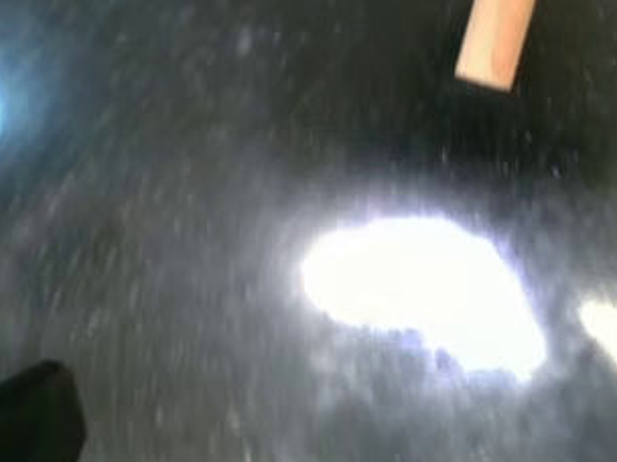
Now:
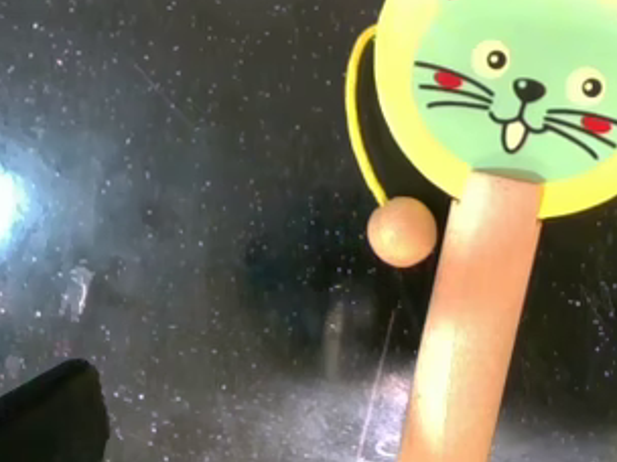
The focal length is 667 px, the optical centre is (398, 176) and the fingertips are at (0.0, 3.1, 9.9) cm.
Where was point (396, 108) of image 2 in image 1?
out of view
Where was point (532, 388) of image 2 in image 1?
[550, 27]
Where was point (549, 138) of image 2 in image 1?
out of view
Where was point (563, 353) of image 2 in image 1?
[572, 3]
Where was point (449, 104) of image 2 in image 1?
out of view
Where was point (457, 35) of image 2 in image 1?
out of view
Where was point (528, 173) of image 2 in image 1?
out of view
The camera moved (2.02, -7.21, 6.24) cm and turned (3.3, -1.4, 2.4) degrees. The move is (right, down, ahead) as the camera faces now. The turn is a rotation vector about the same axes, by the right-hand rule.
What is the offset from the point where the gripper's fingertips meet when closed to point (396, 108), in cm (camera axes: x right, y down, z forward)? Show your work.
In image 1: out of view, so can't triangulate
Estimated depth ≈ 10.8 cm
Right of the camera = (x - centre x) * depth / focal length = (396 - 398) * 10.8 / 667 = 0.0 cm
Down from the camera = (y - centre y) * depth / focal length = (108 - 176) * 10.8 / 667 = -1.1 cm
From the fingertips = (right, down, depth) - fingertips = (0.0, -1.1, 10.8) - (0.0, 3.1, 9.9) = (0.0, -4.2, 0.9) cm
If I closed now, would that point be between the fingertips? no
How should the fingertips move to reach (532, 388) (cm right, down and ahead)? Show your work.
In image 1: (550, 27)
Lens distortion: small
Without the rotation = (550, 27) rotated by (-3.3, 1.4, -2.4) degrees = (560, 60)
Parallax in y = 60 - 388 = -328 px
Pixels from centre = 60 - 176 = -116 px
Depth = (focal length * move down - pixels from centre * move ahead) / parallax = (667 * (-7.21) - (-116) * 6.24) / (-328) = (-4809.07 - (-723.84)) / (-328) = -4085.23 / (-328) = 12.5 cm
Right of the camera = (x - centre x) * depth / focal length = (532 - 398) * 12.5 / 667 = 2.5 cm
Down from the camera = (y - centre y) * depth / focal length = (388 - 176) * 12.5 / 667 = 4.0 cm
From the fingertips = (right, down, depth) - fingertips = (2.5, 4.0, 12.5) - (0.0, 3.1, 9.9) = (2.5, 0.9, 2.6) cm
If I closed now, would that point be between the fingertips? no
